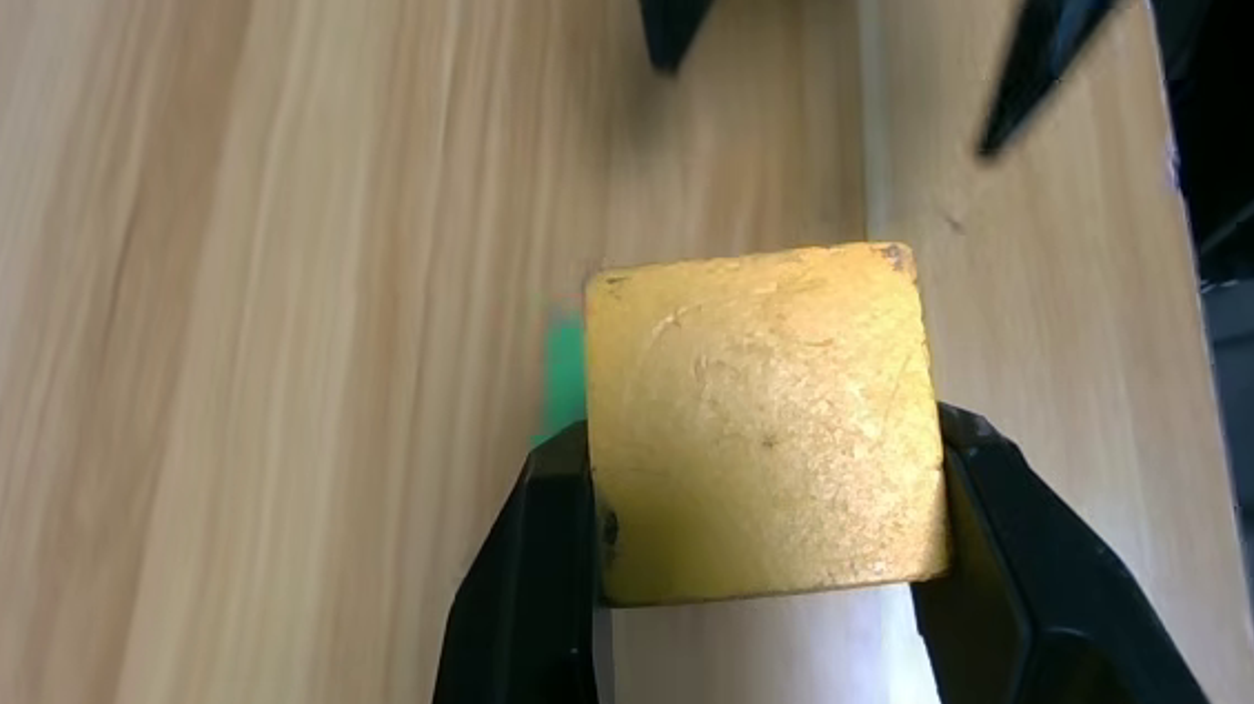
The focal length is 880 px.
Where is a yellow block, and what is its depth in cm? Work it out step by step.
Pixel: (769, 445)
Endpoints: (589, 441), (936, 407)
Size in the image = sqrt((936 - 589)**2 + (441 - 407)**2) = 349 px
Actual size ~ 4.1 cm
Distance from the camera = focal length * actual size / size in the image = 880 * 4.1 / 349 = 10.3 cm
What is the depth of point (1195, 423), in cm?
23.9
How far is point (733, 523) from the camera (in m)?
0.10
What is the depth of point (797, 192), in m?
0.27
